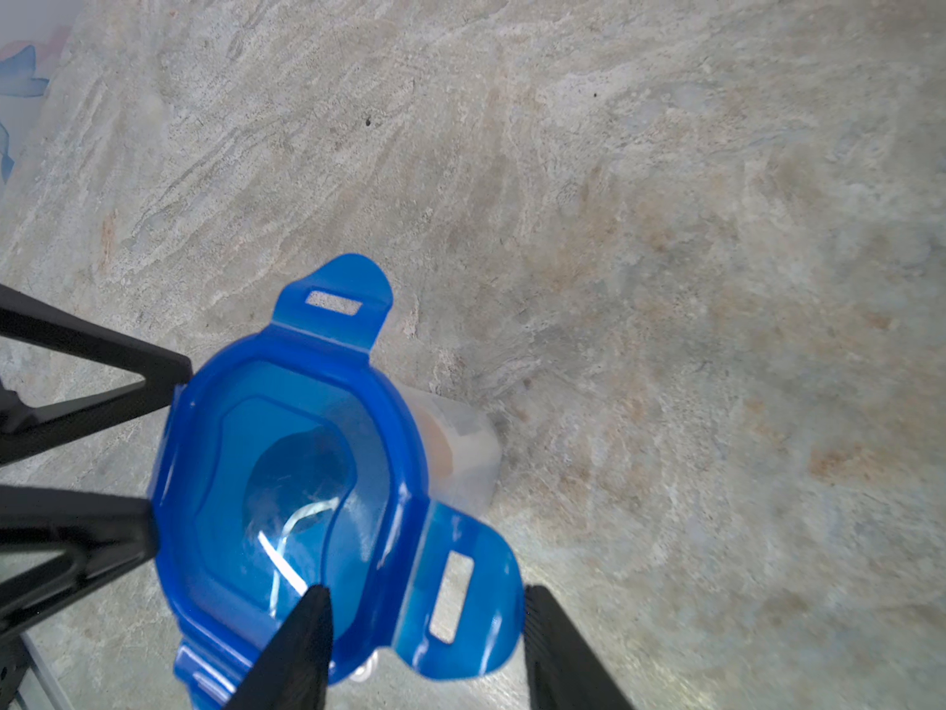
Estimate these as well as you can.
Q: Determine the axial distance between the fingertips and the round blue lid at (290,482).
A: 2.4 cm.
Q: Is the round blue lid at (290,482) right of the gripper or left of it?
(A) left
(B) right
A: A
